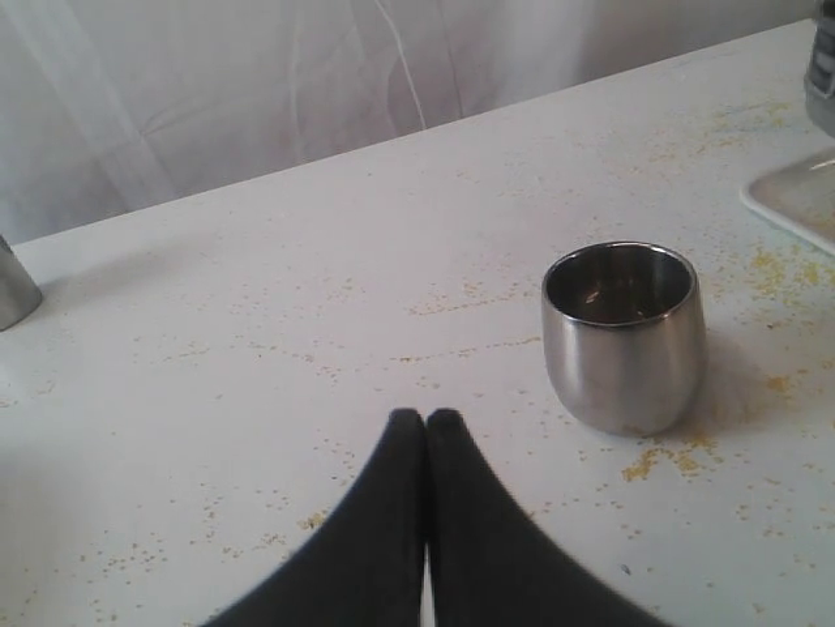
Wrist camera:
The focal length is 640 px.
**I'm wondering whether the cup is less wide than 0.04 metres.**
nope

